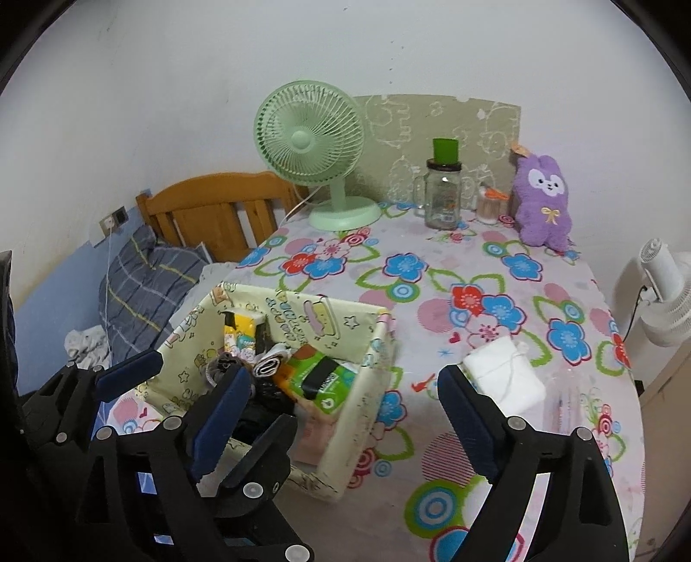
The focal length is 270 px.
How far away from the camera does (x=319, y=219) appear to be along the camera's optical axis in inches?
22.82

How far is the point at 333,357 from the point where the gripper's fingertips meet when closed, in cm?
14.8

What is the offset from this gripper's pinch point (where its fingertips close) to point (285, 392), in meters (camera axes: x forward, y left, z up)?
(0.108, 0.056, -0.055)

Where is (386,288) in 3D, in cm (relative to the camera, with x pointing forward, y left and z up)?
(39.1, -6.4, 1.1)

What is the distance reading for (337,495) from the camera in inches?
6.07

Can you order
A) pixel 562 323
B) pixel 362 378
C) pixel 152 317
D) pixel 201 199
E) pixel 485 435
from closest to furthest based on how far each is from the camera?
pixel 485 435 < pixel 362 378 < pixel 562 323 < pixel 152 317 < pixel 201 199

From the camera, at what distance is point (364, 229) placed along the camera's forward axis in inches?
21.66

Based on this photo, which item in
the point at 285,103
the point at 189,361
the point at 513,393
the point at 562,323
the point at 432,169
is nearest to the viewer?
the point at 513,393

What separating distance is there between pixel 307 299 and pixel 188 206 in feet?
3.04

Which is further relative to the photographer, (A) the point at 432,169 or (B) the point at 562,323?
(A) the point at 432,169

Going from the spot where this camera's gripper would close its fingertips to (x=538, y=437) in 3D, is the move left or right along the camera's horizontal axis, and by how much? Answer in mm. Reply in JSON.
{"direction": "right", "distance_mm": 61}

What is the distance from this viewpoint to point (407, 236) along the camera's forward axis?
505 mm

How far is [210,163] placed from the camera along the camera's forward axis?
75.7 centimetres

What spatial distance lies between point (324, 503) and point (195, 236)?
3.582ft

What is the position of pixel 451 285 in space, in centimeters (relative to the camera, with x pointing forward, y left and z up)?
(37.8, -16.4, 1.6)

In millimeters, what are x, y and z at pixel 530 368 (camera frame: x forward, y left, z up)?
(222, -196, -76)

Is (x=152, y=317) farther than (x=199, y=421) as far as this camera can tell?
Yes

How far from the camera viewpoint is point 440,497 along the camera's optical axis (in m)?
0.17

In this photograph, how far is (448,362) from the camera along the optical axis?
27.8 centimetres

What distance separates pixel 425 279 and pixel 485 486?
30.1cm

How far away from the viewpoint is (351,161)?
0.44 m

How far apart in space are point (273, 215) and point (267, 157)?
13.70 inches

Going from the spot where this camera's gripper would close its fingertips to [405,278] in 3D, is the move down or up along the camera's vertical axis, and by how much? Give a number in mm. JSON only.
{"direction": "up", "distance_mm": 65}

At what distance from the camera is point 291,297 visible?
0.25 metres

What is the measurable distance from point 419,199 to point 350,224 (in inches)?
8.41

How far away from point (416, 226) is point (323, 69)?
45.5 cm
